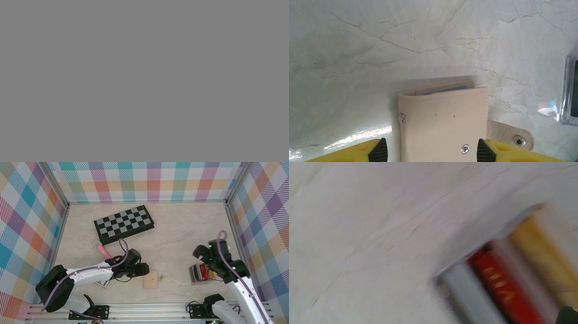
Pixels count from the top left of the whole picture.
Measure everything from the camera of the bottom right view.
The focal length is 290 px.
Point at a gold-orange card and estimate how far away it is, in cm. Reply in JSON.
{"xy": [550, 264], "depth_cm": 20.0}
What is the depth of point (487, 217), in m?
0.266
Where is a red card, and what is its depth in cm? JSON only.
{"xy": [511, 307], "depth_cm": 20.2}
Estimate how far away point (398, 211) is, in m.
0.298
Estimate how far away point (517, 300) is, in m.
0.200
